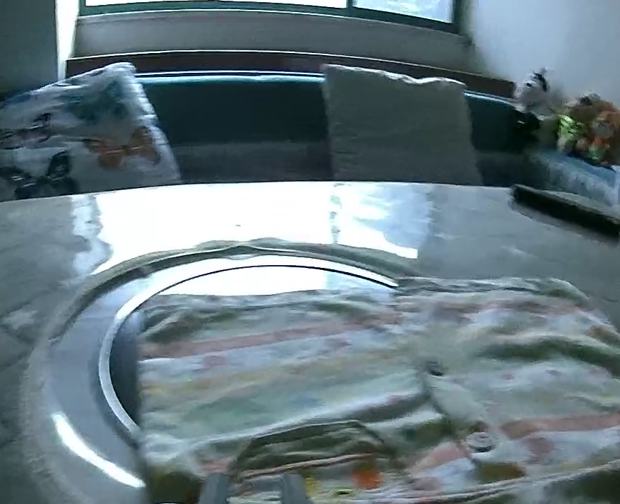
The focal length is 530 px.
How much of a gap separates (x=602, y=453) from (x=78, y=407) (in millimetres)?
276

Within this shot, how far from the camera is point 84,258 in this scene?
0.407m

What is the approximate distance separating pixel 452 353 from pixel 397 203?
313 mm

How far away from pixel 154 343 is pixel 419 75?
8.418 ft

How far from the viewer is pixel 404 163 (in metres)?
1.953

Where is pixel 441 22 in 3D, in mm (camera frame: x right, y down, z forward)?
(798, -1395, 2874)

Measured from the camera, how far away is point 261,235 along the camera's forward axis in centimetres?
46.9

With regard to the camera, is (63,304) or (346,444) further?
(63,304)

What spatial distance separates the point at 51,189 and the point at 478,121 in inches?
65.52

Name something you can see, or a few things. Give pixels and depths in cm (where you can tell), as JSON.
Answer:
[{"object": "round glass inset", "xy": [87, 385]}, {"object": "pale patterned shirt", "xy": [398, 378], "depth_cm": 28.4}]

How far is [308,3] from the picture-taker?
2669mm

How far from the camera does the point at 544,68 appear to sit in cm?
226.2

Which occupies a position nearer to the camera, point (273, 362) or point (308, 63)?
point (273, 362)

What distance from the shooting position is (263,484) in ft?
0.650

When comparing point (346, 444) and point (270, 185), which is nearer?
point (346, 444)

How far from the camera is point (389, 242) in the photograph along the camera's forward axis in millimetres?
484

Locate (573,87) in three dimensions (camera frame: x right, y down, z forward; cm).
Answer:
(119.3, -79.4, 209.3)

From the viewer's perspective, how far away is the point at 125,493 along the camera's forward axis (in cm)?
19.4
